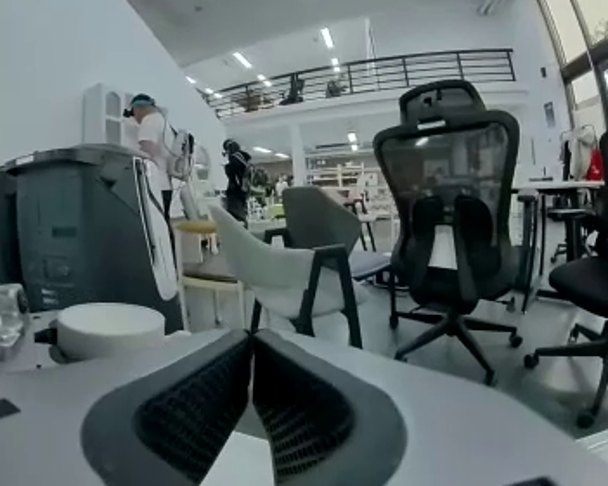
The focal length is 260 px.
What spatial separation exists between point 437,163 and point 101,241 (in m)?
1.294

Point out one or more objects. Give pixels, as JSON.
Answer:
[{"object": "cup", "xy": [111, 327]}]

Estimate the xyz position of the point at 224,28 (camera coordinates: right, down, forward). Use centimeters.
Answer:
(-178.6, -528.8, 493.7)

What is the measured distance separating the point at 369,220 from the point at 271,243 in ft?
6.686

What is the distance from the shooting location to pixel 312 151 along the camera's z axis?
6242 mm

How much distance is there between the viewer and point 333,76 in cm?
536.6

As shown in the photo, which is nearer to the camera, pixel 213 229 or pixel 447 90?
pixel 447 90

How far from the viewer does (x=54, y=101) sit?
4.357 ft

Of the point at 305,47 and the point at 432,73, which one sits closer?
the point at 432,73

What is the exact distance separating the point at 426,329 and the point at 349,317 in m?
0.779

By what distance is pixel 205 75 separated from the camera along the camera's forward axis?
6124 mm

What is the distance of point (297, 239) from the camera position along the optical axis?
4.016ft

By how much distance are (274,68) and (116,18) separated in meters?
5.013

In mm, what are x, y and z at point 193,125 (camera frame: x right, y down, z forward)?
(-1635, -1763, 3418)

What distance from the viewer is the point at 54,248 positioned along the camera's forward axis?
73.9 centimetres

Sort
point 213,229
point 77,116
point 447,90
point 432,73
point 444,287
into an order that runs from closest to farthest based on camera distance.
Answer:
point 447,90, point 444,287, point 213,229, point 77,116, point 432,73

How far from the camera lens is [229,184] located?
11.306ft

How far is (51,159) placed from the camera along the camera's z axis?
2.159 feet
